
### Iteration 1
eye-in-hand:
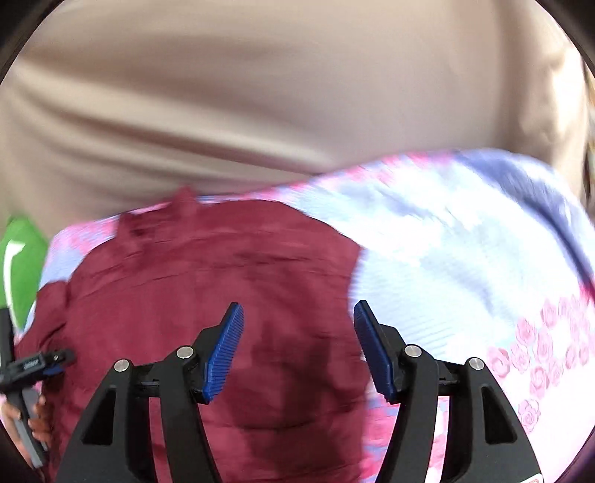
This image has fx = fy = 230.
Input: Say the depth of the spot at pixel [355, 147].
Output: approx. 269 millimeters
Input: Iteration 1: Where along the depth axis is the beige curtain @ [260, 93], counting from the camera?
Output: approx. 196 millimeters

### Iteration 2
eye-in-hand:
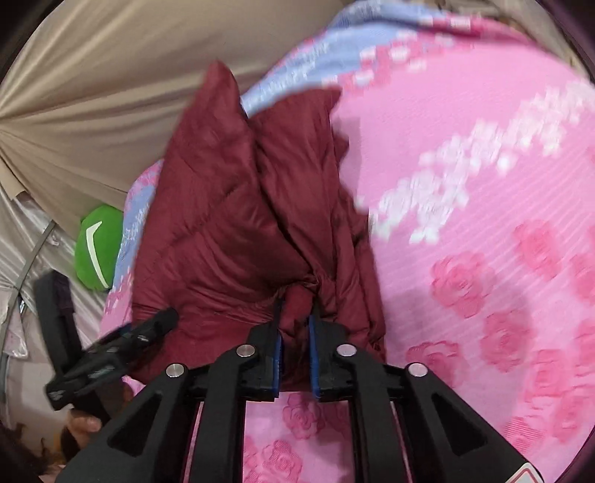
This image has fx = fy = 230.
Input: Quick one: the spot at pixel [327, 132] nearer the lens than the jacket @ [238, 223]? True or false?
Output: false
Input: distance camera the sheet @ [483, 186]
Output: approx. 108 millimeters
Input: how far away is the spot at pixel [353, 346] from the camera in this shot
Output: approx. 78 millimeters
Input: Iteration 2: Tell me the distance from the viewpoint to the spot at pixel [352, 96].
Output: approx. 252 millimeters
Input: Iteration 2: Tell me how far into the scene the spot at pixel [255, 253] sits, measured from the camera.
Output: approx. 135 millimeters
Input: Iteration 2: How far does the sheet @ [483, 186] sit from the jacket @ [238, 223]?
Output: approx. 162 millimeters
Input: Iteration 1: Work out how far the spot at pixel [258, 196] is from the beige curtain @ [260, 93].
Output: approx. 136 millimeters
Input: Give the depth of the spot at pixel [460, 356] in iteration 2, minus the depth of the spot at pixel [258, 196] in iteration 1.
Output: -217 millimeters
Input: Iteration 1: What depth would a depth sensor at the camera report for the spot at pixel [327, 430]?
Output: approx. 127 millimeters
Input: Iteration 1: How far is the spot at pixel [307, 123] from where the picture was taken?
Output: approx. 236 millimeters
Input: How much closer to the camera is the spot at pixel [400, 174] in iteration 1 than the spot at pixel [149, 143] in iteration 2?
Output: 290 millimeters
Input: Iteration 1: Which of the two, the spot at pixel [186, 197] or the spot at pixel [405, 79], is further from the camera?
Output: the spot at pixel [186, 197]
